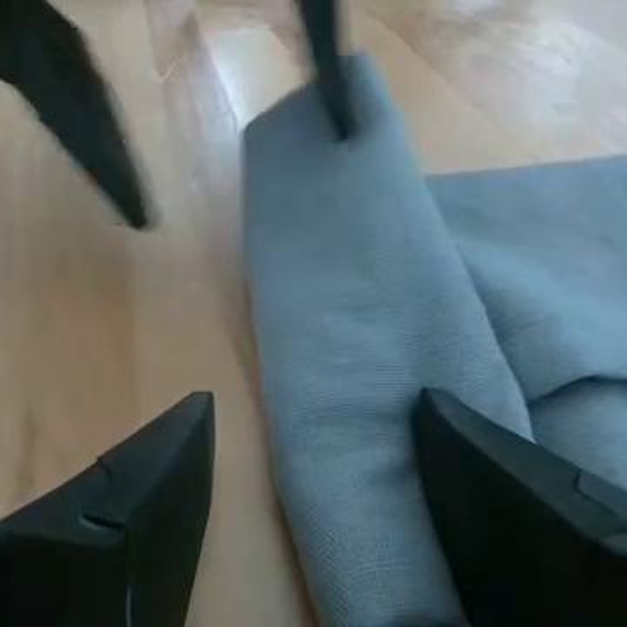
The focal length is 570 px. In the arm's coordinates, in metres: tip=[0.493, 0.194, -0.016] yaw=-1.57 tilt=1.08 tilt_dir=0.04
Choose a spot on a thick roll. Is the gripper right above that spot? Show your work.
Thick roll: at (343, 349)
Where the gripper would land: (321, 412)
Error right in the image ≈ 0.005 m
Error up in the image ≈ 0.009 m
Image right, in the arm's axes = (cos(yaw), sin(yaw)) = (cos(-1.57), sin(-1.57)) = (0.001, -1.000)
Image up, in the arm's axes = (-sin(yaw), cos(yaw)) = (1.000, 0.001)
Move = error right * image right + error up * image up = 0.005 * (0.001, -1.000) + 0.009 * (1.000, 0.001) = (0.009, -0.005) m
New position = tip + move = (0.493, 0.194) + (0.009, -0.005) = (0.502, 0.189) m
Distance to move = sqrt(0.009^2 + (-0.005)^2) = 0.010 m
Lined up (within 0.02 m)? 0.010 < 0.02, so yes
